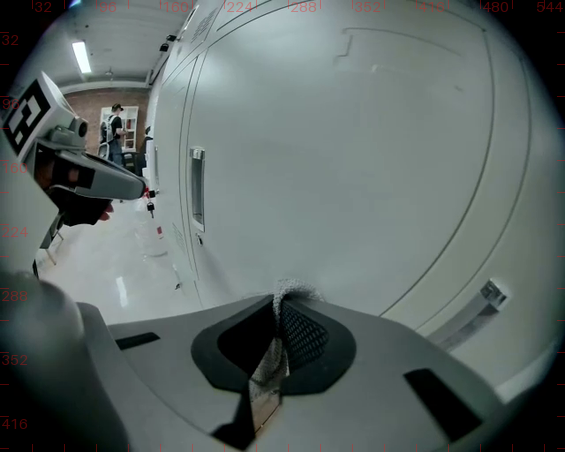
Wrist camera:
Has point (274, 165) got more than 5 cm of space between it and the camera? yes
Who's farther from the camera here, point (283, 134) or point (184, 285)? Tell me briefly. Probably point (184, 285).
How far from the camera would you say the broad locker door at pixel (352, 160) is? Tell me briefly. It's 5.7 cm away.
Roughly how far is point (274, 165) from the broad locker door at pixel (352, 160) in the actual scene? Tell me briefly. It comes to 4.7 cm.
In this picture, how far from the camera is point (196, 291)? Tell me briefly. It's 33.0 cm away.
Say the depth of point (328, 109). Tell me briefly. 5.3 cm.
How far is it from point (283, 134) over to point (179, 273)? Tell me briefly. 54.7 cm
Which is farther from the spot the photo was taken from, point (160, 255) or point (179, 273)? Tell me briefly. My answer is point (160, 255).
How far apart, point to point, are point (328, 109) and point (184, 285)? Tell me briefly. Roughly 61.8 cm in a straight line.
